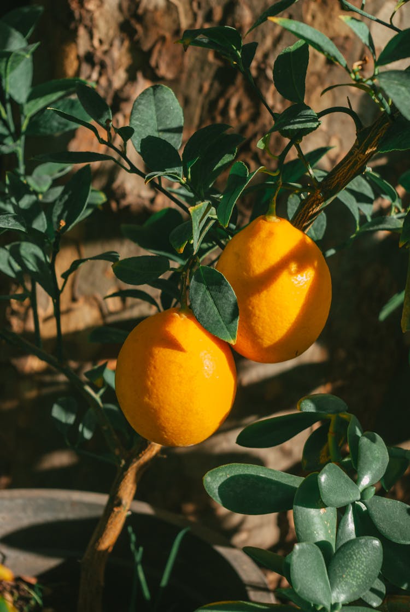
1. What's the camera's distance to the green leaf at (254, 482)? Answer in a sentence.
Relative to the camera, the green leaf at (254, 482) sits at a depth of 43.9 cm.
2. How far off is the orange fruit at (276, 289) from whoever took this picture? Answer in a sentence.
Measured from the camera, the orange fruit at (276, 289) is 42.4 cm away.
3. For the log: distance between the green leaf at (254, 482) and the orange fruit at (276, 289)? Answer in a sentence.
The direct distance between the green leaf at (254, 482) and the orange fruit at (276, 289) works out to 10.6 cm.
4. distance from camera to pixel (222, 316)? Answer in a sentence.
The photo places pixel (222, 316) at a depth of 41.1 cm.
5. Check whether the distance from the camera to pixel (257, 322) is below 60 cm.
Yes
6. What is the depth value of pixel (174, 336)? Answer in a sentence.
Pixel (174, 336) appears at a camera distance of 43.8 cm.
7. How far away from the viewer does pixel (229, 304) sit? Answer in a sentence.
Pixel (229, 304) lies at roughly 40.9 cm from the camera.
